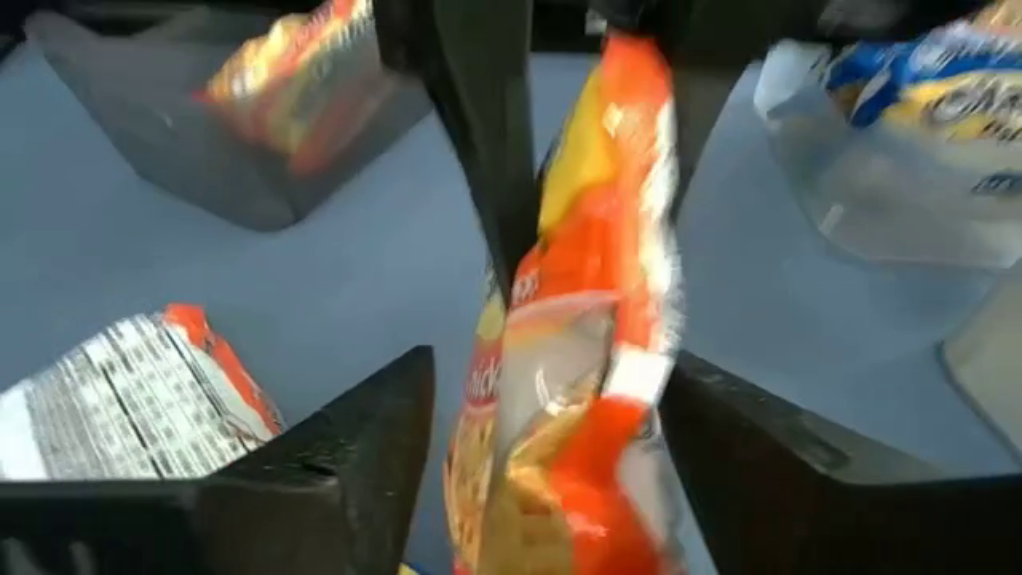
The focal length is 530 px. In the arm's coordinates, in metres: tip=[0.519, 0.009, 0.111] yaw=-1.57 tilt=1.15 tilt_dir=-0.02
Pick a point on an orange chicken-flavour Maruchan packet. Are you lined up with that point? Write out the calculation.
Orange chicken-flavour Maruchan packet: pixel (569, 511)
Going straight down, the gripper lands at: (559, 373)
Gap right in the picture ≈ -0.002 m
Gap up in the picture ≈ -0.032 m
Picture right, in the arm's axes = (cos(yaw), sin(yaw)) = (cos(-1.57), sin(-1.57)) = (0.001, -1.000)
Picture up, in the arm's axes = (-sin(yaw), cos(yaw)) = (1.000, 0.001)
Move = gap right * picture right + gap up * picture up = -0.002 * (0.001, -1.000) + (-0.032) * (1.000, 0.001) = (-0.032, 0.002) m
Target = tip + move = (0.519, 0.009) + (-0.032, 0.002) = (0.487, 0.011) m
Distance to move = sqrt((-0.032)^2 + 0.002^2) = 0.032 m
Lined up (within 0.02 m)? 0.032 >= 0.02, so no
